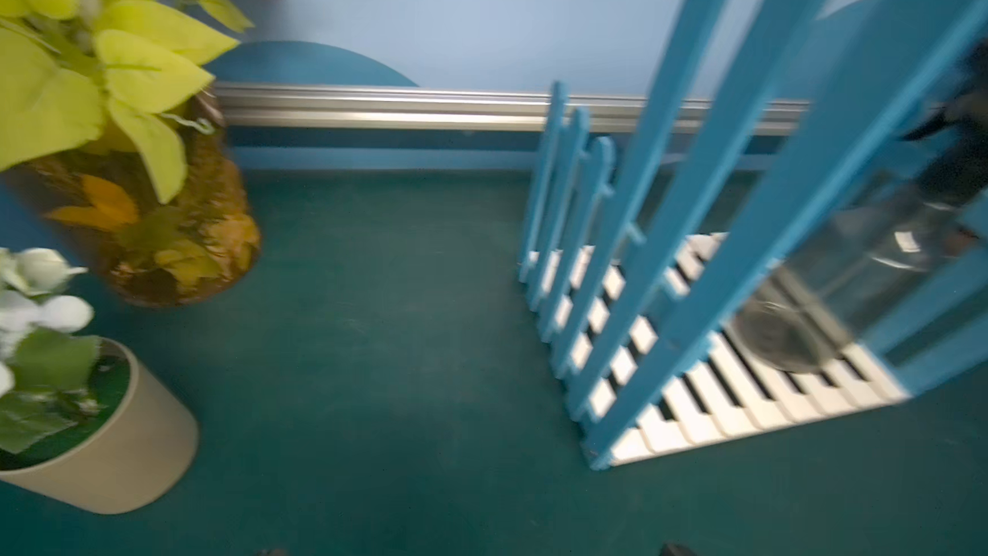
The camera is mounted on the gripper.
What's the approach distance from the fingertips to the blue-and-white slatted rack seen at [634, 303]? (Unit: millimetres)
Around 119 mm

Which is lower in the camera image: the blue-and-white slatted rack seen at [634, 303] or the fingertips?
The fingertips

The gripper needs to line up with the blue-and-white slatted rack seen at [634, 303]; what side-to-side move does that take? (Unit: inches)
3.2 in to the right

